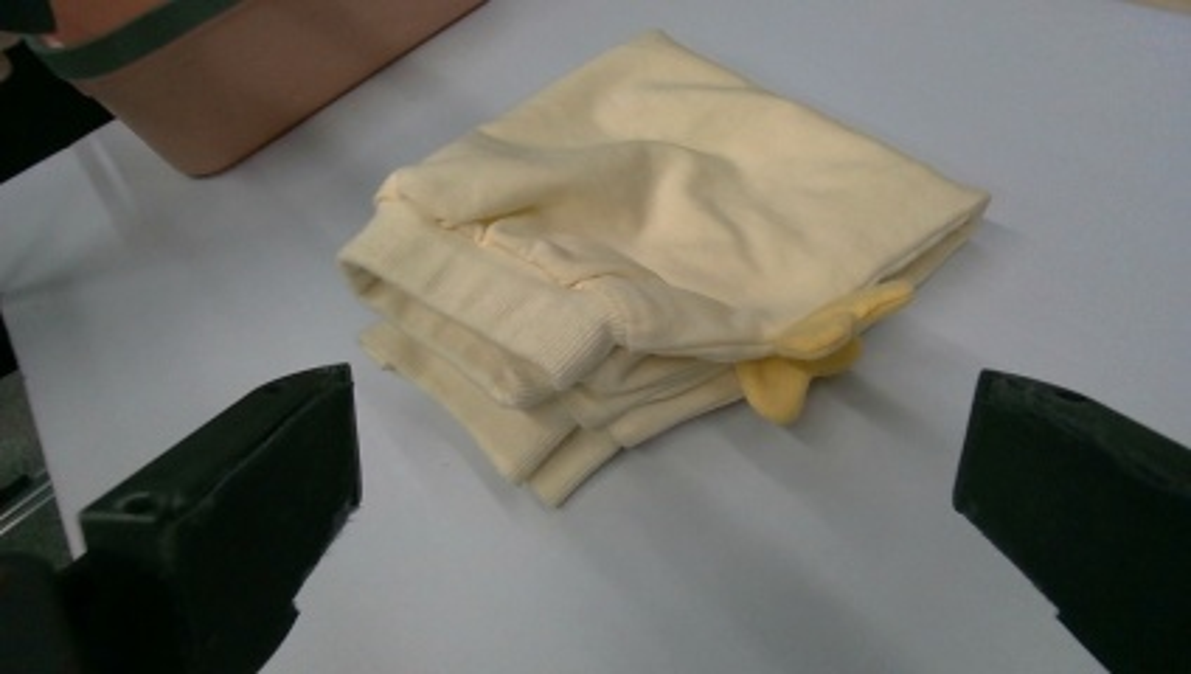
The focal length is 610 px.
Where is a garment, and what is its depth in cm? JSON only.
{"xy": [653, 254], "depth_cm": 21.7}
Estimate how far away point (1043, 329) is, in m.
0.206
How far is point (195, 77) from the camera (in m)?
0.328
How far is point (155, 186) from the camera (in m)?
0.378
